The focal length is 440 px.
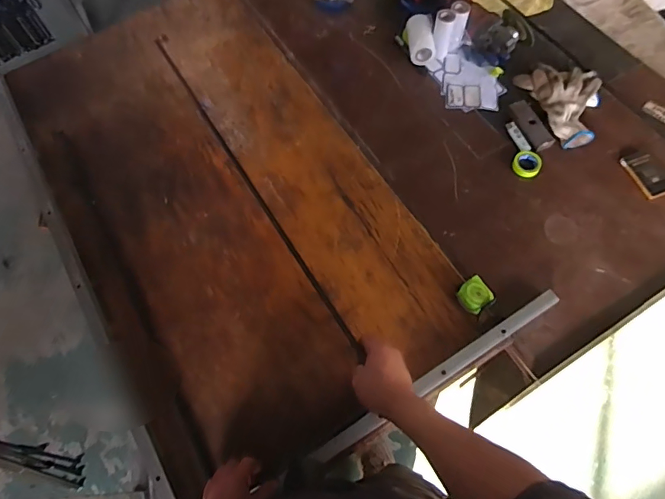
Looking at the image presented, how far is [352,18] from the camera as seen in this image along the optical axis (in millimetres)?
1097

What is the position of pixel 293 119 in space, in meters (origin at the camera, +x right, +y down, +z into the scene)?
(-0.087, -0.291, 0.982)

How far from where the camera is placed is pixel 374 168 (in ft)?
3.017

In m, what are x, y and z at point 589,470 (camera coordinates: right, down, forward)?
(0.783, 0.673, 1.335)

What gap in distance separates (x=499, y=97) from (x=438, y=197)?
31.2cm

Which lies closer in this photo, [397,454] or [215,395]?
[215,395]

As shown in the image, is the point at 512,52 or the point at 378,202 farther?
the point at 512,52

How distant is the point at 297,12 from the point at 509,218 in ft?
2.395

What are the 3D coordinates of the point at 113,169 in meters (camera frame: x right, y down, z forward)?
(-0.467, -0.170, 0.935)

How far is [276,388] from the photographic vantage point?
2.522 feet

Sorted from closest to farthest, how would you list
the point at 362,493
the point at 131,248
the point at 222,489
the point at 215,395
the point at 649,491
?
1. the point at 362,493
2. the point at 222,489
3. the point at 215,395
4. the point at 131,248
5. the point at 649,491

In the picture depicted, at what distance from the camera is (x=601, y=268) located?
2.667ft

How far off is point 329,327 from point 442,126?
20.00 inches

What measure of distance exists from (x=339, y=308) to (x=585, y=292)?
0.450 meters

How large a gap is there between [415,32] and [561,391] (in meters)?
1.195

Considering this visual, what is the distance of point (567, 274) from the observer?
81.9 cm

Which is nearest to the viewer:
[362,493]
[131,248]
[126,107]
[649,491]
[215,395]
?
[362,493]

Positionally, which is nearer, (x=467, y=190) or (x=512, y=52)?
(x=467, y=190)

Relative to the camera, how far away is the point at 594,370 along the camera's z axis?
1.433m

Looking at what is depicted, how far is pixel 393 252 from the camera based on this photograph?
0.851m

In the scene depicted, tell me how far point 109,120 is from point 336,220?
0.566 m

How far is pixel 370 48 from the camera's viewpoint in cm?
105.5

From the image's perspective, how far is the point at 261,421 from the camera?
75.3 cm
